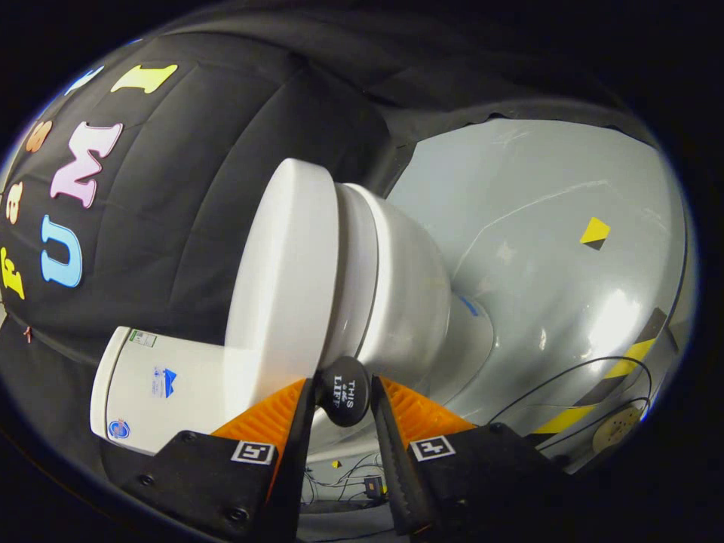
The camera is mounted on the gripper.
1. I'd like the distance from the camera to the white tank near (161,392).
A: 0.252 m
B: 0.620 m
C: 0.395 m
A: 0.252 m
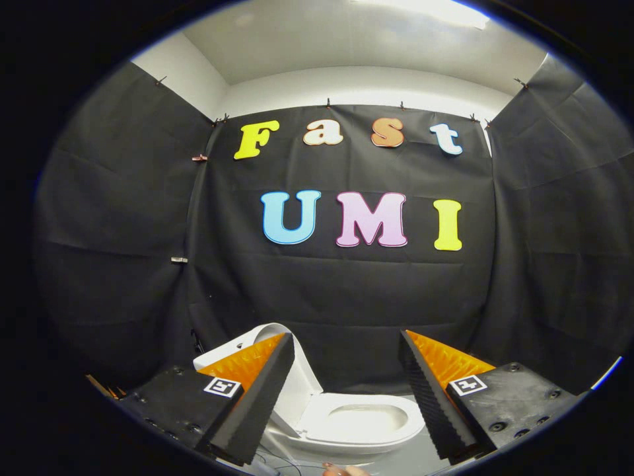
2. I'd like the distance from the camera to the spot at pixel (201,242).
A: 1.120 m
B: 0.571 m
A: 1.120 m
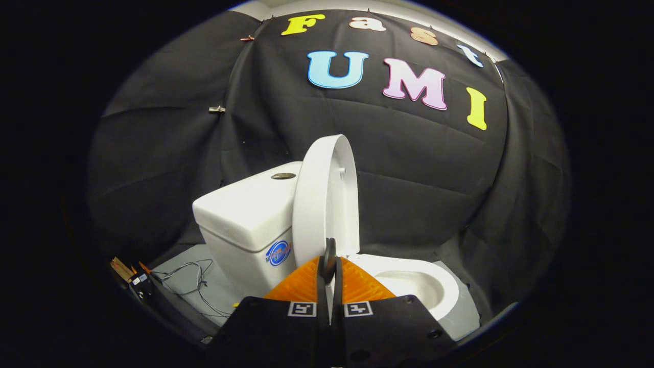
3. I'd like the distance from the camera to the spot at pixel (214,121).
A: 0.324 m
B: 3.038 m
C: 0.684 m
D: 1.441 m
C: 0.684 m
